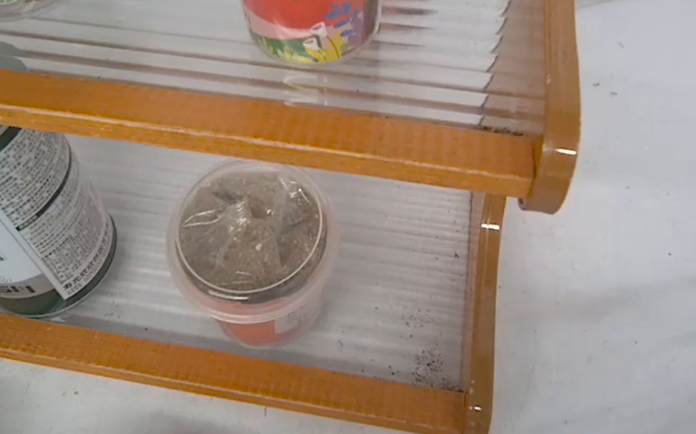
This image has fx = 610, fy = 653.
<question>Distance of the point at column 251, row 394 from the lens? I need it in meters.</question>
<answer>0.301 meters</answer>
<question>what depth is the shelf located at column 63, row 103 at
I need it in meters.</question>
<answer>0.216 meters</answer>
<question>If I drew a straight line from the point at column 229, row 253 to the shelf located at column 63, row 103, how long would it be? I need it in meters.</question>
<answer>0.093 meters</answer>
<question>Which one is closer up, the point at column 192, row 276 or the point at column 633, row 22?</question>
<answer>The point at column 192, row 276</answer>
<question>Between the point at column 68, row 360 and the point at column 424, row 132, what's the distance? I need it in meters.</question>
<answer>0.218 meters</answer>
